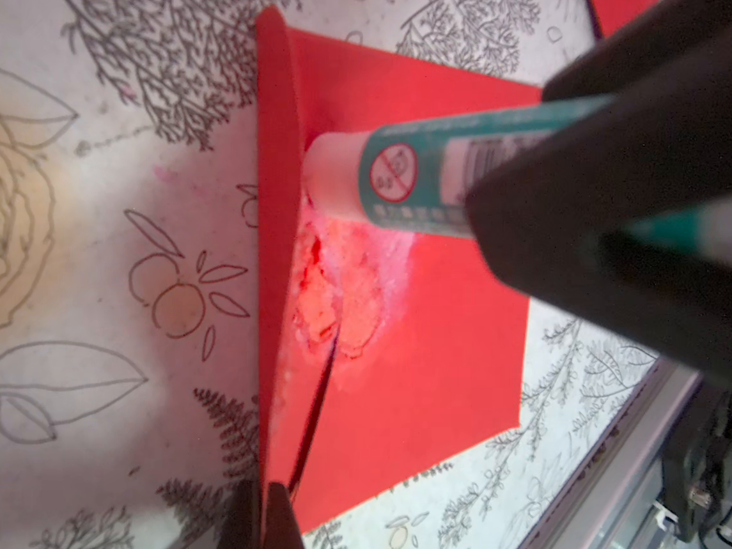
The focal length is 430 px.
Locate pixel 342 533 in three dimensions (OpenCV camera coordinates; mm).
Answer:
(-8, 64, 118)

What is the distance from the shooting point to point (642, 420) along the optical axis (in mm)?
261

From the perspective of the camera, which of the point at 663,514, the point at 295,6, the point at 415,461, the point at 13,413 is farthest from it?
the point at 663,514

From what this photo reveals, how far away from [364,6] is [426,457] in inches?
4.64

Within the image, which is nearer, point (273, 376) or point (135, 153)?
point (135, 153)

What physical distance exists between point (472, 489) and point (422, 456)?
0.114ft

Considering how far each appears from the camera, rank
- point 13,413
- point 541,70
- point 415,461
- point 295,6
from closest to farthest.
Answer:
point 13,413 < point 295,6 < point 415,461 < point 541,70

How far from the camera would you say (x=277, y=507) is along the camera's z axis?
82mm

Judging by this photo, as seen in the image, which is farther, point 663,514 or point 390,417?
point 663,514

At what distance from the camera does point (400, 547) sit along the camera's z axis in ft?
0.450

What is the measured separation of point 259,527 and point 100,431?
0.033 m

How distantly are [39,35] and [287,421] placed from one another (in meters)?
0.084

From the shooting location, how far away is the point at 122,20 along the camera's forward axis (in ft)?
0.211

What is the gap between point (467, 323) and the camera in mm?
141

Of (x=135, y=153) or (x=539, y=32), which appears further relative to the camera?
(x=539, y=32)

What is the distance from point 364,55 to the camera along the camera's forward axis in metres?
0.100

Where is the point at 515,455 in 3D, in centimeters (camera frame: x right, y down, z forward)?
(5.2, 6.2, 17.8)

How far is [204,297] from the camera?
81 millimetres

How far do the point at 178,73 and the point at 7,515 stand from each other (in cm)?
7.7

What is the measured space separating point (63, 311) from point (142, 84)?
40 mm

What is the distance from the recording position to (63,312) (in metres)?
0.064

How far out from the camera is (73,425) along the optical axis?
6.7 centimetres

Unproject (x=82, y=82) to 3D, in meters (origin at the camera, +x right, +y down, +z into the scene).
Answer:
(-0.047, -0.030, 0.061)
